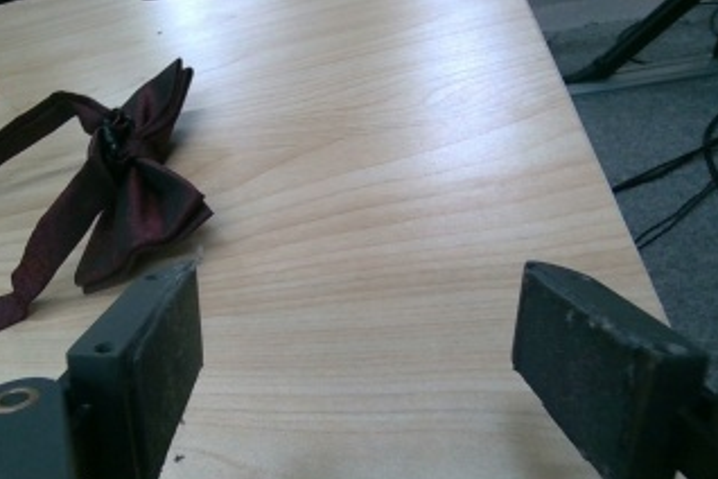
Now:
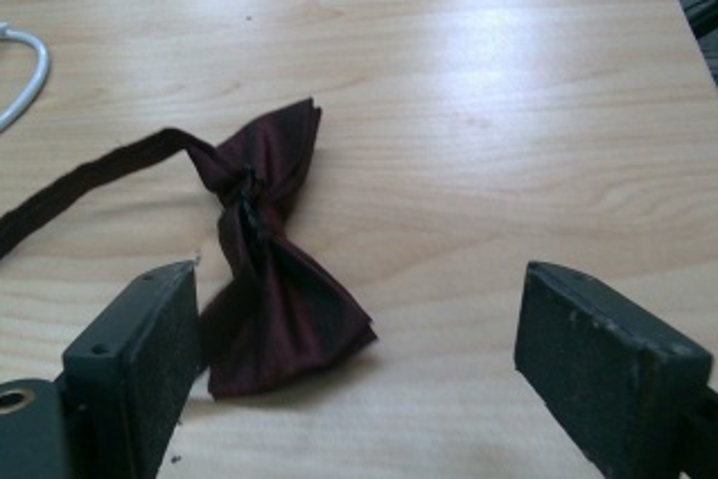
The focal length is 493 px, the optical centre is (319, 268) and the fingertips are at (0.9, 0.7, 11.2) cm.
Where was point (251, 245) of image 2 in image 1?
[109, 160]
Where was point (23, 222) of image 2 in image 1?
out of view
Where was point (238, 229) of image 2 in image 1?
[96, 147]
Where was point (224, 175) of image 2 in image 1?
[98, 117]
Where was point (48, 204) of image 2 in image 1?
out of view
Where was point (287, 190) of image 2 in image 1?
[157, 127]
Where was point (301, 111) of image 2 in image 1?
[171, 70]
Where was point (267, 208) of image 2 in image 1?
[135, 141]
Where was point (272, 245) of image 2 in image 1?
[134, 163]
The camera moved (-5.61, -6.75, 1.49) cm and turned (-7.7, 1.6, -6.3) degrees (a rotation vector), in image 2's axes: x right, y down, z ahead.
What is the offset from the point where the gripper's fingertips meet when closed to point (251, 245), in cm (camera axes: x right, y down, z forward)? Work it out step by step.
Same point in image 1: (109, 160)
Lens distortion: small
With the camera's turn undone = (109, 160) rotated by (7.7, -1.6, 6.3) degrees = (101, 61)
Shift in y = 61 − 245 = -184 px
Pixels from centre = 61 − 268 = -207 px
Depth = (focal length × move down − pixels from centre × move ahead) ÷ shift = (493 × (-6.75) − (-207) × 1.49) ÷ (-184) = (-3327.75 − (-308.43)) ÷ (-184) = -3019.32 ÷ (-184) = 16.4 cm
Right of the camera = (x − centre x) × depth ÷ focal length = (251 − 319) × 16.4 ÷ 493 = -2.3 cm
Down from the camera = (y − centre y) × depth ÷ focal length = (245 − 268) × 16.4 ÷ 493 = -0.8 cm
Offset = (right, down, depth) − fingertips = (-2.3, -0.8, 16.4) − (0.9, 0.7, 11.2) = (-3.2, -1.5, 5.2) cm
Is that point where the fingertips would close? no
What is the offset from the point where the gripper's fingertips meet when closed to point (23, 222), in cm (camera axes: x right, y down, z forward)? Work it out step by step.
Same point in image 1: out of view, so can't triangulate
Depth by eye ≈ 21.6 cm
Right of the camera = (x − centre x) × depth ÷ focal length = (23 − 319) × 21.6 ÷ 493 = -13.0 cm
Down from the camera = (y − centre y) × depth ÷ focal length = (222 − 268) × 21.6 ÷ 493 = -2.0 cm
Offset = (right, down, depth) − fingertips = (-13.0, -2.0, 21.6) − (0.9, 0.7, 11.2) = (-13.9, -2.7, 10.4) cm
Is that point where the fingertips would close? no
